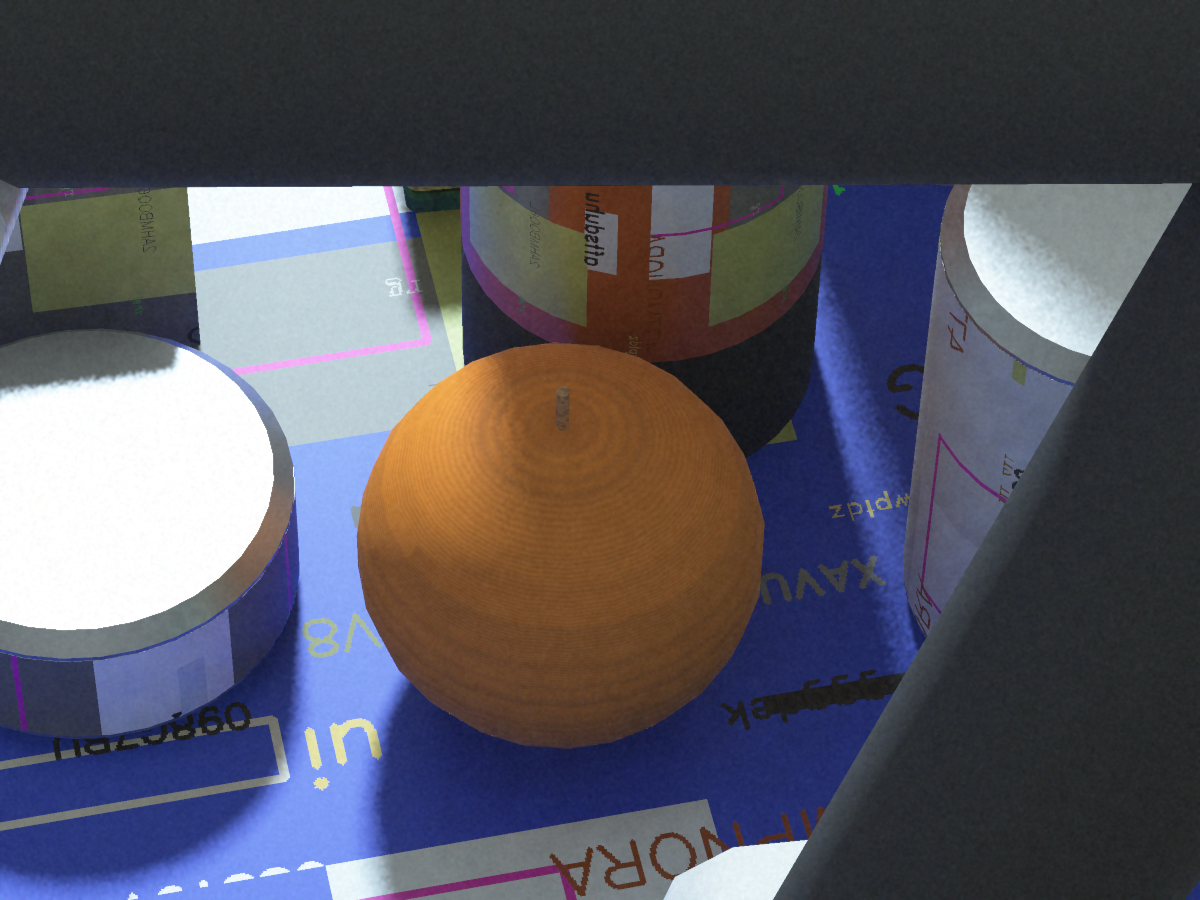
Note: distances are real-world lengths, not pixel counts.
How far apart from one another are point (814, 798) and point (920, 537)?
56mm

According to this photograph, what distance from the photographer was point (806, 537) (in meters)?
0.907

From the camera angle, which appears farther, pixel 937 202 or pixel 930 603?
pixel 937 202

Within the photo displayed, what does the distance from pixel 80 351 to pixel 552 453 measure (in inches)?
4.69

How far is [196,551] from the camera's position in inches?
33.78

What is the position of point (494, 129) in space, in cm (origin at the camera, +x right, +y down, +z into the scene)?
(-1.3, -3.9, 53.2)

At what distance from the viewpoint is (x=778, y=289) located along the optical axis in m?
0.884

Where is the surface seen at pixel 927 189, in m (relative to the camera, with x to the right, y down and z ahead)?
(0.073, -0.058, 0.970)

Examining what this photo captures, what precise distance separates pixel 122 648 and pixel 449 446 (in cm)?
7.7

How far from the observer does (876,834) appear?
1.896 ft

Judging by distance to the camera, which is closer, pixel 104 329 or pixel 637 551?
pixel 637 551

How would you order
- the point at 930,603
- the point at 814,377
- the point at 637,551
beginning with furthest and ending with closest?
the point at 814,377 → the point at 930,603 → the point at 637,551

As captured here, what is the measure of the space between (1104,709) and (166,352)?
395 mm

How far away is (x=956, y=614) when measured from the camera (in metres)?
0.555

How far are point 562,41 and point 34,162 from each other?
0.355ft

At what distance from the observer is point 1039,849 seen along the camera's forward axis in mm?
554

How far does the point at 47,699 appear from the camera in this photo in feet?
2.811

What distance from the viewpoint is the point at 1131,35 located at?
0.463 metres

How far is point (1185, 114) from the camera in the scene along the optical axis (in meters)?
0.465

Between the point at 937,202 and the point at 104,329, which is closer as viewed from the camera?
the point at 104,329

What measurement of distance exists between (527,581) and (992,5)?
358 mm

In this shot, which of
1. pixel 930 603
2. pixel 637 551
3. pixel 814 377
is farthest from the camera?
pixel 814 377

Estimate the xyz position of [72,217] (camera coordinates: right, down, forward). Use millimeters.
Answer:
(-109, -48, 899)
